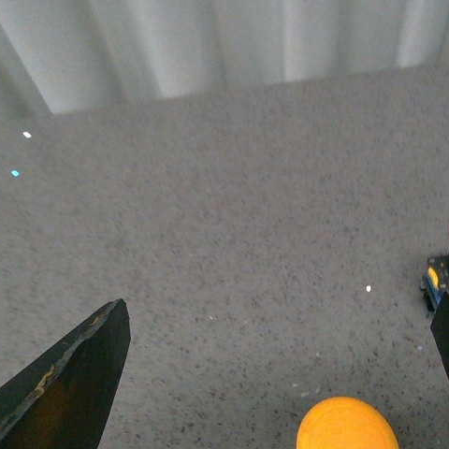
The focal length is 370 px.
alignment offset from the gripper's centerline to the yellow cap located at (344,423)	right 3 cm; down 7 cm
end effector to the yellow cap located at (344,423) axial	1 cm
